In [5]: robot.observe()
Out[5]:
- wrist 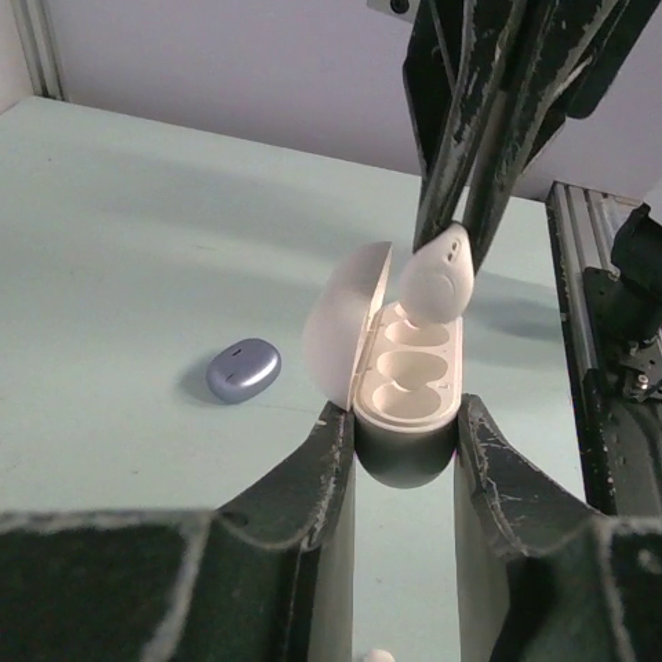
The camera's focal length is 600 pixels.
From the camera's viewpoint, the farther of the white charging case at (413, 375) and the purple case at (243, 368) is the purple case.
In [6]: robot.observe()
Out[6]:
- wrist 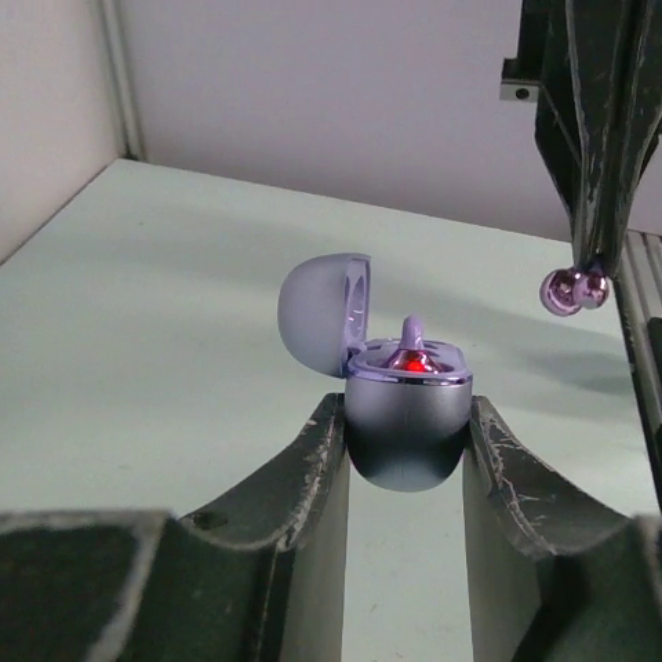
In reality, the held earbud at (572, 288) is 1.7 centimetres wide.
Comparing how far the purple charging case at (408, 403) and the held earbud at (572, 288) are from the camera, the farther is the held earbud.
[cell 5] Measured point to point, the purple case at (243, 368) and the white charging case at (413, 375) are 37.7 centimetres apart.
